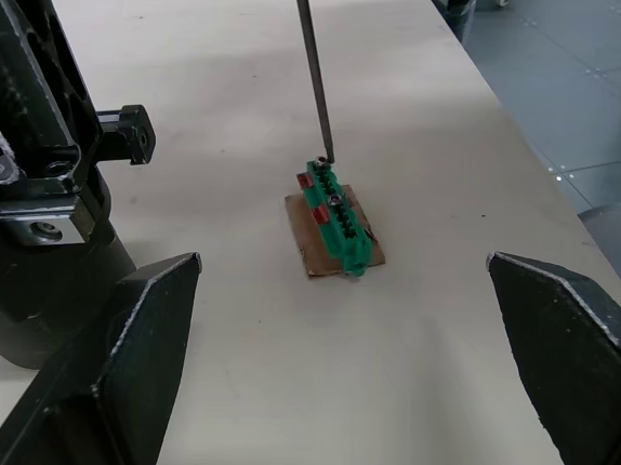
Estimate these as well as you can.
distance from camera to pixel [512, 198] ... 7 in
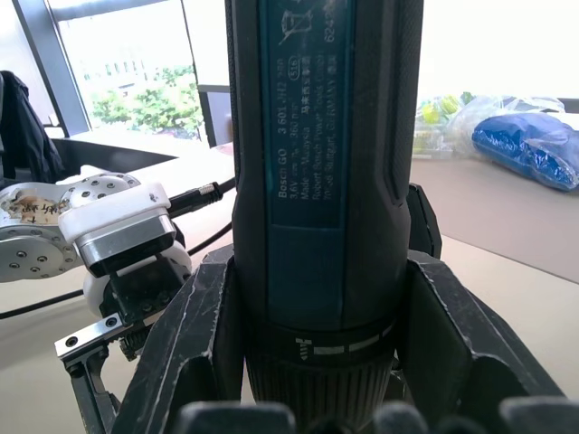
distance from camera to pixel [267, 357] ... 3 in
